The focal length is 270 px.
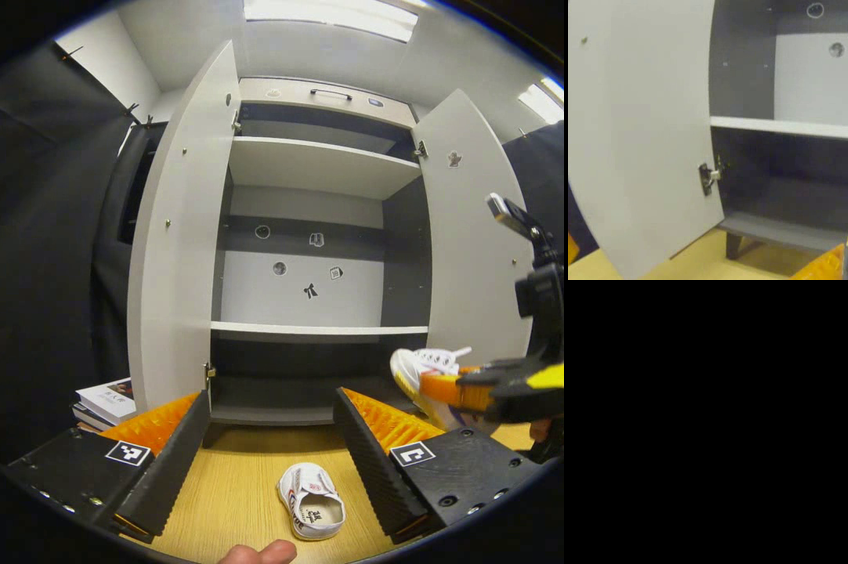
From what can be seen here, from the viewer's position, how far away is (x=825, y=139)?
581mm

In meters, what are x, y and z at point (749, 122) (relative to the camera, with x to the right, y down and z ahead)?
(0.063, -0.030, 0.403)

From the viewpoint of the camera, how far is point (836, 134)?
308 mm

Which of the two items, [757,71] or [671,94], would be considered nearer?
[671,94]

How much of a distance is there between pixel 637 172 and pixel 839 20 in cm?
53.8

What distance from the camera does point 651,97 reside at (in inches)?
14.19

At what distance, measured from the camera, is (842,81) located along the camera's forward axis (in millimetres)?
525

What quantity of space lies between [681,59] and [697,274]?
0.449 meters

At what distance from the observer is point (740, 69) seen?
20.41 inches

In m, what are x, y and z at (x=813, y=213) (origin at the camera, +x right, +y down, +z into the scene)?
(0.188, 0.158, 0.449)

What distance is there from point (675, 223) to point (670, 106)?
19.7 centimetres

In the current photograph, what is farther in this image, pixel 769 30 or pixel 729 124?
pixel 769 30

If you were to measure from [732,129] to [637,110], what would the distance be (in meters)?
0.224

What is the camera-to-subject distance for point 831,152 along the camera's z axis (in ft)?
1.899

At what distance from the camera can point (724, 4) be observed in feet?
1.427

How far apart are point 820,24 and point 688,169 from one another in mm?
463

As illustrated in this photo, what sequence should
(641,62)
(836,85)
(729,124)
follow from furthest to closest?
(836,85) → (729,124) → (641,62)

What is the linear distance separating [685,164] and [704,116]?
0.092 metres

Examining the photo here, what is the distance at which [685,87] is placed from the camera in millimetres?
406

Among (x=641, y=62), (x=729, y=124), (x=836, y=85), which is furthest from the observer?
(x=836, y=85)

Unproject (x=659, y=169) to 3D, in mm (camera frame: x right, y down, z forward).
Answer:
(-75, 46, 384)

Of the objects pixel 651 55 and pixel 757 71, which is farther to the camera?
pixel 757 71

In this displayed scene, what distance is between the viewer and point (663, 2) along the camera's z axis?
0.335 m
